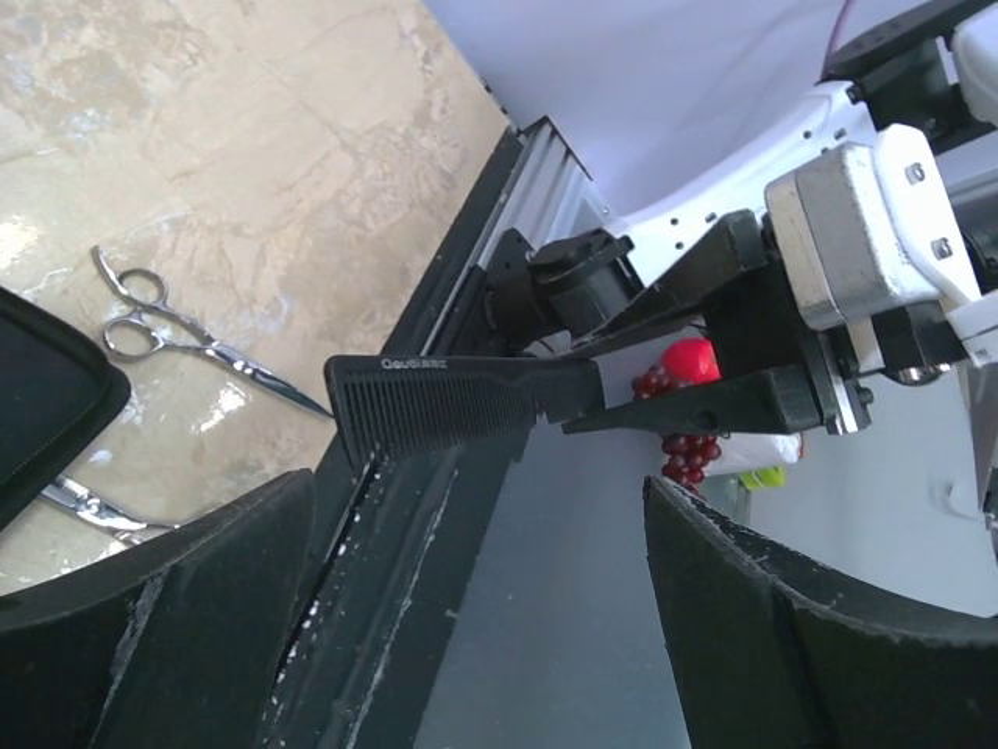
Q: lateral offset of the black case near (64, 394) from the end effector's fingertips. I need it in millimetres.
Left: 185mm.

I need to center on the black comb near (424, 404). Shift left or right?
Left.

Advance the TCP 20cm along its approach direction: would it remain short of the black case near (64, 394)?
Nope.

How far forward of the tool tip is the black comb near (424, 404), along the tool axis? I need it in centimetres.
3.6cm.

